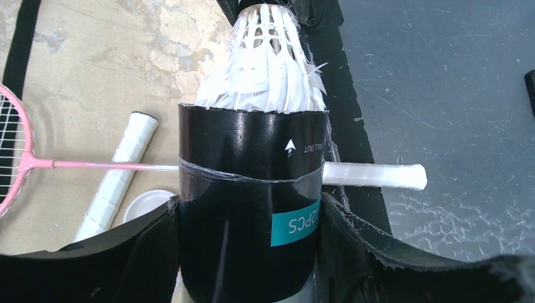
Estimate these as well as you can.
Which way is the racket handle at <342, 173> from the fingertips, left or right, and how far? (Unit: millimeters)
86 mm right, approximately.
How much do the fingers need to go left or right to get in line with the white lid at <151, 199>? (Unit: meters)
0.125 m left, approximately.
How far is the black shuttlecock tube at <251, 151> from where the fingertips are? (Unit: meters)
Close to 0.061 m.
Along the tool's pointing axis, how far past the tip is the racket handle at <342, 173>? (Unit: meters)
The racket handle at <342, 173> is 0.104 m ahead.
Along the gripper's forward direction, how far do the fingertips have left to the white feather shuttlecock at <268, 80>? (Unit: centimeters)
Roughly 0.8 cm ahead of the tips.
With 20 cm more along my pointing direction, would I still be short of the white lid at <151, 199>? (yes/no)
no
